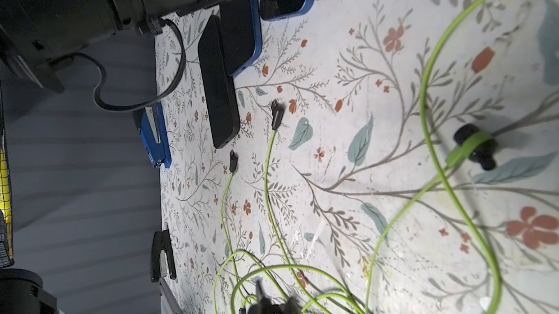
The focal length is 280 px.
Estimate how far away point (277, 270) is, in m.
0.27
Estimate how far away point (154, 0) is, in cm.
15.9
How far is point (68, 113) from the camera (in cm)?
62.1
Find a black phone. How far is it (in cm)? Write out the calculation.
Location: (219, 83)
Opposite edges: (207, 20), (228, 142)
Size in the image = √((228 - 207)² + (142 - 20)²) = 124 px
Real size ≈ 14.8 cm
Distance = focal length · real size / size in the image = 280 · 14.8 / 124 = 33.4 cm
